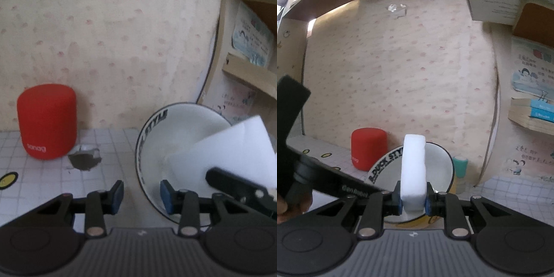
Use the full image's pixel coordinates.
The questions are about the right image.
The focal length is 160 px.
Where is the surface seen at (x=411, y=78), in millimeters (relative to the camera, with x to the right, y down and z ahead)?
(-8, -116, 292)

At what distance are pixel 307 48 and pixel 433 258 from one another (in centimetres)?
65.6

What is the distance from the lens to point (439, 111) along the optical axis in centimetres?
28.6

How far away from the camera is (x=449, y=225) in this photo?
5.9 centimetres

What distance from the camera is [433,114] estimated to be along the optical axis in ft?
0.960

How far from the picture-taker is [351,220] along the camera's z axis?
67 mm

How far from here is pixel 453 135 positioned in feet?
0.944

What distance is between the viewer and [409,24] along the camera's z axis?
10.31 inches

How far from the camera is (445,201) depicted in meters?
0.087

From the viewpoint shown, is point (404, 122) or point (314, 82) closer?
point (404, 122)

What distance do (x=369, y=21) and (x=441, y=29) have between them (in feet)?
0.599

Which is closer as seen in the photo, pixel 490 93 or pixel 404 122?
pixel 490 93

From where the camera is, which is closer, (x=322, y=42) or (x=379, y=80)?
(x=379, y=80)

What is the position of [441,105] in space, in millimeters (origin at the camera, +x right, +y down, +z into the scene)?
(47, -60, 282)

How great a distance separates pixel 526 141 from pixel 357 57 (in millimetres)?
392

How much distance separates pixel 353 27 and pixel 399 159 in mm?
369

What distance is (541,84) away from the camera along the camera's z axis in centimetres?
18.1
